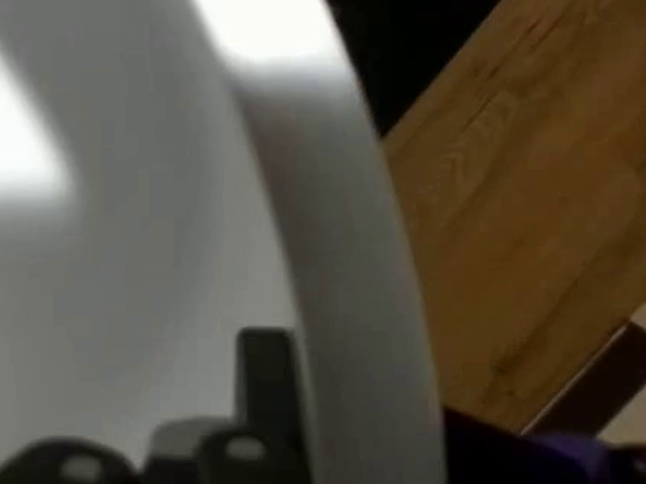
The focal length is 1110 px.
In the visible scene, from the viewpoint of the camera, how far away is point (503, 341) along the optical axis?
1726mm

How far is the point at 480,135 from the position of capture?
160.4 centimetres

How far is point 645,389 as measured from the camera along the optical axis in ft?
5.806

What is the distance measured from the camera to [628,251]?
176.0 centimetres

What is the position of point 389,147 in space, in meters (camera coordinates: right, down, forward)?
(0.084, -0.127, 1.552)

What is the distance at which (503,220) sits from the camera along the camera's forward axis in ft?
5.436

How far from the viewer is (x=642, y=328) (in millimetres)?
1799

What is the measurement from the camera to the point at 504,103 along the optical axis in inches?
63.16

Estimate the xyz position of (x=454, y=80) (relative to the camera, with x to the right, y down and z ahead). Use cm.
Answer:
(16.8, -21.5, 156.6)

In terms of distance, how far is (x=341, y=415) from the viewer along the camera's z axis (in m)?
0.122

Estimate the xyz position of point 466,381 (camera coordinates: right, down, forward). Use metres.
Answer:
(0.205, 0.209, 1.724)

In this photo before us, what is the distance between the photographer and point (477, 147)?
160.7 centimetres
